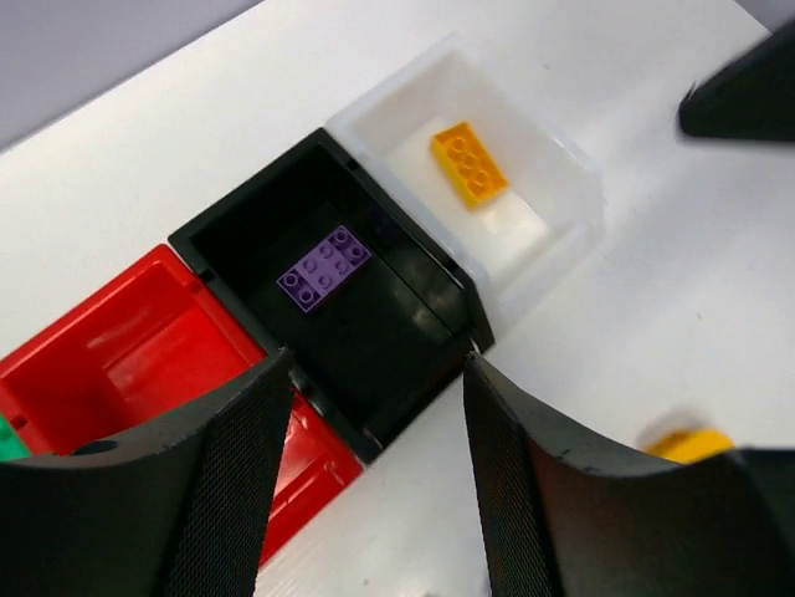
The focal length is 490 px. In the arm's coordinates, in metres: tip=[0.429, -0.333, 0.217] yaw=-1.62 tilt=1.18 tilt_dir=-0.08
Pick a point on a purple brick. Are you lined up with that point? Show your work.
Purple brick: pixel (324, 268)
Where the gripper would land, going straight down: (366, 410)
Offset right in the picture ~ -0.033 m
Offset up in the picture ~ 0.097 m
Picture right, in the arm's axes = (cos(yaw), sin(yaw)) = (cos(-1.62), sin(-1.62)) = (-0.049, -0.999)
Picture up, in the arm's axes = (-sin(yaw), cos(yaw)) = (0.999, -0.049)
Move = offset right * picture right + offset up * picture up = -0.033 * (-0.049, -0.999) + 0.097 * (0.999, -0.049) = (0.099, 0.028) m
Target = tip + move = (0.429, -0.333) + (0.099, 0.028) = (0.528, -0.305) m
Distance to move = sqrt(0.099**2 + 0.028**2) = 0.103 m
Lined up (within 0.02 m)? 0.103 >= 0.02, so no
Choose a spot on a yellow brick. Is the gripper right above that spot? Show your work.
Yellow brick: pixel (465, 161)
Where the gripper would land, going straight down: (366, 410)
Offset right in the picture ~ 0.071 m
Offset up in the picture ~ 0.190 m
Picture right, in the arm's axes = (cos(yaw), sin(yaw)) = (cos(-1.62), sin(-1.62)) = (-0.049, -0.999)
Picture up, in the arm's axes = (-sin(yaw), cos(yaw)) = (0.999, -0.049)
Move = offset right * picture right + offset up * picture up = 0.071 * (-0.049, -0.999) + 0.190 * (0.999, -0.049) = (0.186, -0.080) m
Target = tip + move = (0.429, -0.333) + (0.186, -0.080) = (0.615, -0.413) m
Distance to move = sqrt(0.186**2 + (-0.080)**2) = 0.202 m
Lined up (within 0.02 m)? 0.202 >= 0.02, so no
